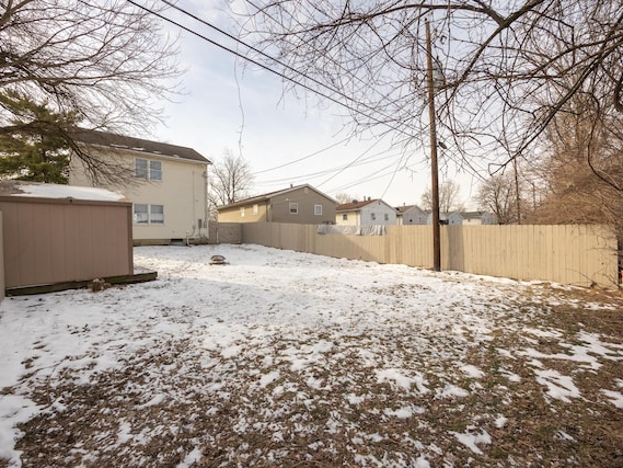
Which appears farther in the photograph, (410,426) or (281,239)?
(281,239)

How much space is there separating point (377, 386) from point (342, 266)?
28.2 feet

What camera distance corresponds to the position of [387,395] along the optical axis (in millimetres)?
2824

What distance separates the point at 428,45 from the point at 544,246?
7998 millimetres

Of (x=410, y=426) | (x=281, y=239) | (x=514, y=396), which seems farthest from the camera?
(x=281, y=239)

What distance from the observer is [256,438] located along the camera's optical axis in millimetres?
2186

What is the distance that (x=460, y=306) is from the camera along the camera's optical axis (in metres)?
5.95

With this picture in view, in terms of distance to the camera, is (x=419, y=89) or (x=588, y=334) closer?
(x=419, y=89)

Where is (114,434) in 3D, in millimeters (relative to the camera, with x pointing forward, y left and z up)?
(2185, 1548, -1570)

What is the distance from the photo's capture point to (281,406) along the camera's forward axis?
260 cm

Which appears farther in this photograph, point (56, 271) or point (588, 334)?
point (56, 271)

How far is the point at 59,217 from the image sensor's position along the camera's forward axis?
6397 millimetres

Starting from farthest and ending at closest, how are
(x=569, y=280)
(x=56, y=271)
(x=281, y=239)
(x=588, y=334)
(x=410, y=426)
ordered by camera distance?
1. (x=281, y=239)
2. (x=569, y=280)
3. (x=56, y=271)
4. (x=588, y=334)
5. (x=410, y=426)

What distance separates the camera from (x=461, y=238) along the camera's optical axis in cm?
1003

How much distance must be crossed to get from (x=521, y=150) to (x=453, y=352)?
254cm

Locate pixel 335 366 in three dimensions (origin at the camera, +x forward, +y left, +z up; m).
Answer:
(3.35, -0.27, -1.54)

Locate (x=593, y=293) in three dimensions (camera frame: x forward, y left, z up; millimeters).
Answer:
(7022, -6596, -1389)

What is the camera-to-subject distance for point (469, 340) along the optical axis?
422 cm

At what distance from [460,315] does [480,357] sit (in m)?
1.82

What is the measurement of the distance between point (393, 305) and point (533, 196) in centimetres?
663

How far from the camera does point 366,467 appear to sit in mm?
1950

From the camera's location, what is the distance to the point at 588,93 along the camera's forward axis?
8.84ft

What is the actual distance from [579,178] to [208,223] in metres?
17.5
